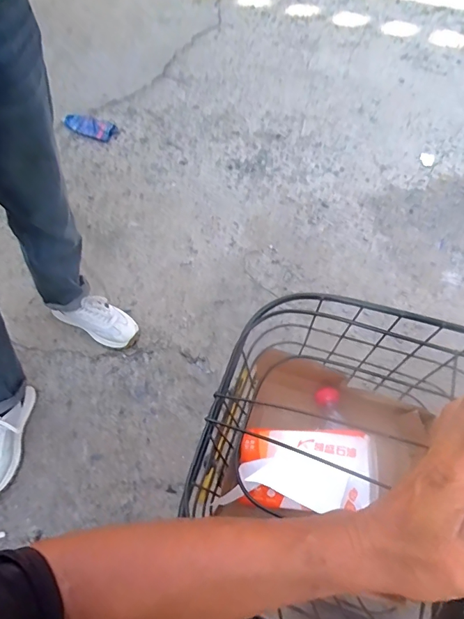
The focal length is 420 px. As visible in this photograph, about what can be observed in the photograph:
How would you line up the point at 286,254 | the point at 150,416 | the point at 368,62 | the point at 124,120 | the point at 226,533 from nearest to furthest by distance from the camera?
the point at 226,533, the point at 150,416, the point at 286,254, the point at 124,120, the point at 368,62

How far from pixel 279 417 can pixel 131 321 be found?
2.347 feet

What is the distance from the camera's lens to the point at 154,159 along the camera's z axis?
1.547 m

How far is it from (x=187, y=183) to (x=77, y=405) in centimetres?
83.0

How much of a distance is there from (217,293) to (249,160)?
59.5cm

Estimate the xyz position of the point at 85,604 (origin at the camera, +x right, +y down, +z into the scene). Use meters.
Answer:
(-0.104, 0.209, 0.299)

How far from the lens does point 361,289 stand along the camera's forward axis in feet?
4.370

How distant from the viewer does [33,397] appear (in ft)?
3.540

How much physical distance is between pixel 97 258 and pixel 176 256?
25.3 centimetres

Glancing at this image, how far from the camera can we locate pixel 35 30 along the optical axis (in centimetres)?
58.2

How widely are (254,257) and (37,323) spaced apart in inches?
26.77

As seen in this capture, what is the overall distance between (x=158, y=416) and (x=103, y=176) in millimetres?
913

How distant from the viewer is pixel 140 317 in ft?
4.060

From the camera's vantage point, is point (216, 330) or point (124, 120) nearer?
point (216, 330)

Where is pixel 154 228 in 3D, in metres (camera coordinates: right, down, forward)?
(-0.256, -0.267, 1.387)

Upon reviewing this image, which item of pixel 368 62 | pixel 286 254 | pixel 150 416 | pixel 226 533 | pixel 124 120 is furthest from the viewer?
pixel 368 62

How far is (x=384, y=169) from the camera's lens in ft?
5.138

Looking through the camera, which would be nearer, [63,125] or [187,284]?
[187,284]

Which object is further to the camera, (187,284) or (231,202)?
(231,202)

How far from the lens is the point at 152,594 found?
11.70 inches

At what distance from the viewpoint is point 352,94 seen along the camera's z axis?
178.7 cm

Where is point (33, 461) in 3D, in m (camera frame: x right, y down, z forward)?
(-0.483, 0.369, 1.026)

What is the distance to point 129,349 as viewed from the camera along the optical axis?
3.868 feet
